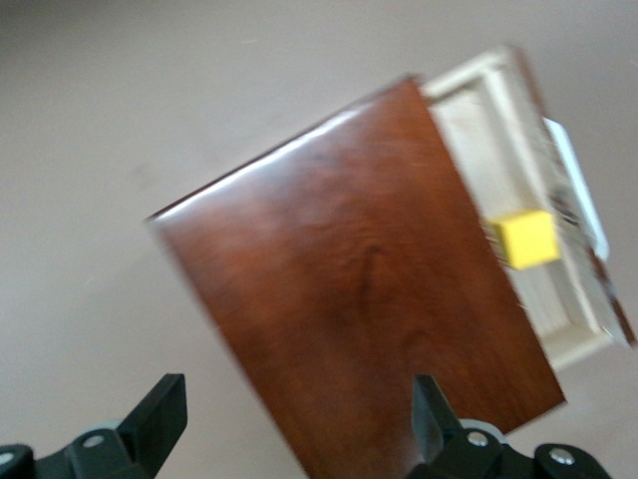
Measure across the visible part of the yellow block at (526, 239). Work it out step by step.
Real size ≈ 5.6 cm
Edges: (519, 212), (533, 265)
Size in the image = √((533 - 519)² + (265 - 212)²) = 55 px
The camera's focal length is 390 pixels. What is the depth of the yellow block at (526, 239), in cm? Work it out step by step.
Depth = focal length × real size / size in the image = 390 × 5.6 / 55 = 39.7 cm
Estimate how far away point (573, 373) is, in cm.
59.5
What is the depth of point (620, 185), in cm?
55.2
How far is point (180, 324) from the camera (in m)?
0.553
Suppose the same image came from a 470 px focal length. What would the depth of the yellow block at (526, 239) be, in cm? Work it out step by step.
Depth = focal length × real size / size in the image = 470 × 5.6 / 55 = 47.9 cm
